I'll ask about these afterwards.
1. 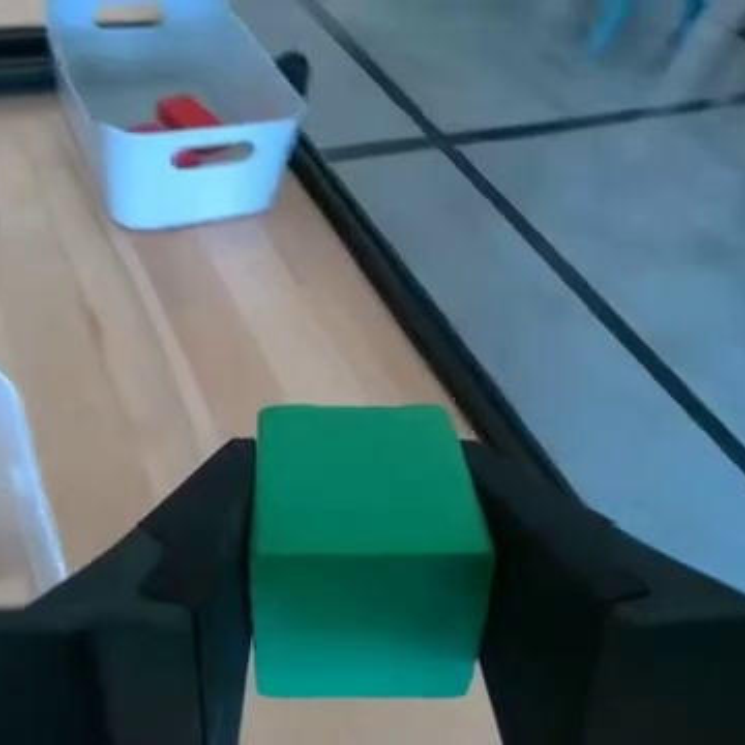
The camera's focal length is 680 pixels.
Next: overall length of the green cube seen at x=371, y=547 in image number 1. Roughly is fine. 4cm.
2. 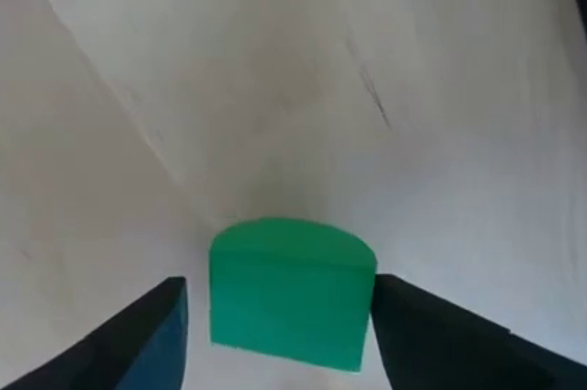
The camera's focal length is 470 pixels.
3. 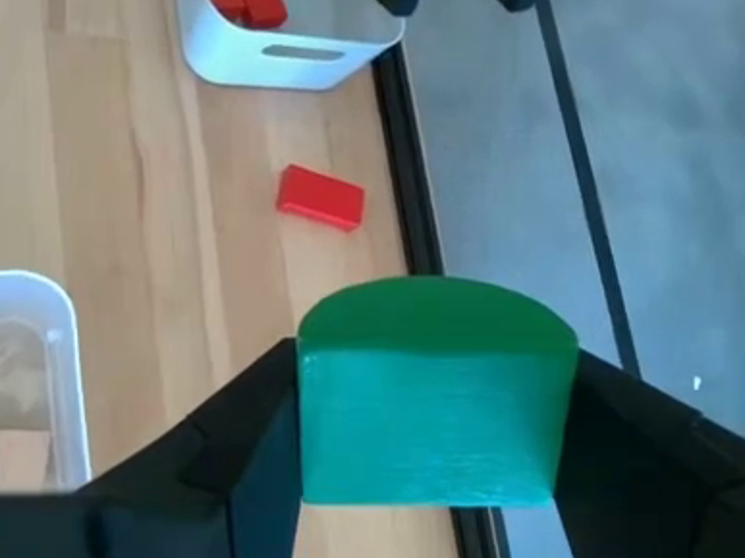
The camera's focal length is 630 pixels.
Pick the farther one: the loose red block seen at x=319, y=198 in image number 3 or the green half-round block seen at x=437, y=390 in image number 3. The loose red block.
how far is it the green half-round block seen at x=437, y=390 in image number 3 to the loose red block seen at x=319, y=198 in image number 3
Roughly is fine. 37cm.
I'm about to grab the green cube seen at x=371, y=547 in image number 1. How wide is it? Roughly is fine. 3cm.
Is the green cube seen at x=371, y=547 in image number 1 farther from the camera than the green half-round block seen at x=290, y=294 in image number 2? No.
